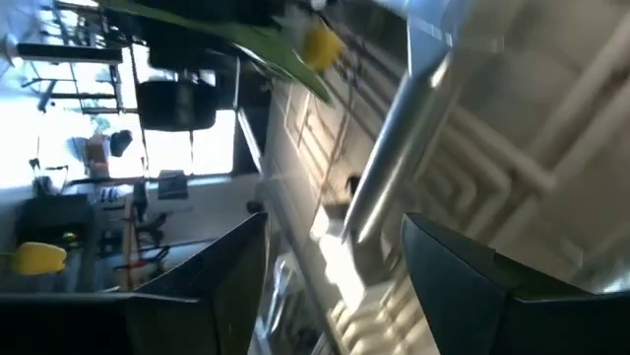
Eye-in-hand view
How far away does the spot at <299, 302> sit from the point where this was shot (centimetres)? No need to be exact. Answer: 489 cm
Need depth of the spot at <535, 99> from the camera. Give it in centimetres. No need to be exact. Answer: 158 cm
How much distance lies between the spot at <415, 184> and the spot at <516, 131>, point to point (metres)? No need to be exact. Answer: 0.81 m
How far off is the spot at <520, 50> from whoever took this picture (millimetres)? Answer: 1613 mm
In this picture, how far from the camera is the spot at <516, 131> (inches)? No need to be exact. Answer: 66 in
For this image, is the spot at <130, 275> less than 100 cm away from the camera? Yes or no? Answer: no
